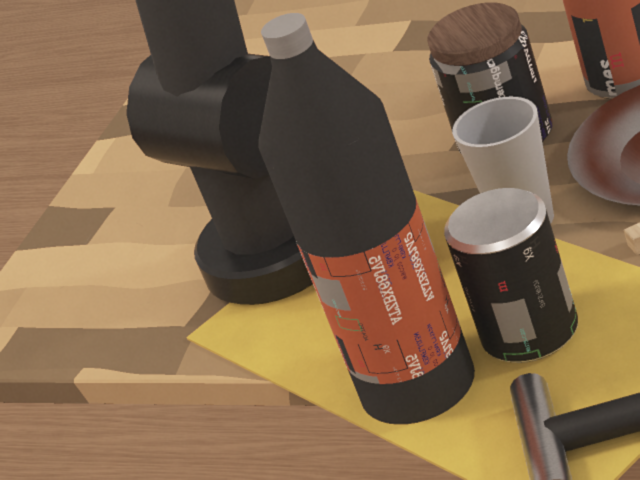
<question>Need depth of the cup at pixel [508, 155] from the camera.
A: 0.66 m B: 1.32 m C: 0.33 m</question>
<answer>B</answer>
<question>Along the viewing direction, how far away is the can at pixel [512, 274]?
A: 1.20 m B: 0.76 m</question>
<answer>A</answer>
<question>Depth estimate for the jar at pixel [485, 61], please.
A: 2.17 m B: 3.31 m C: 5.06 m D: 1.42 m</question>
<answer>D</answer>
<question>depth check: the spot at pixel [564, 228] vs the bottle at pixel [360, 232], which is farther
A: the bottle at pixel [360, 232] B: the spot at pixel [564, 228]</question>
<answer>B</answer>
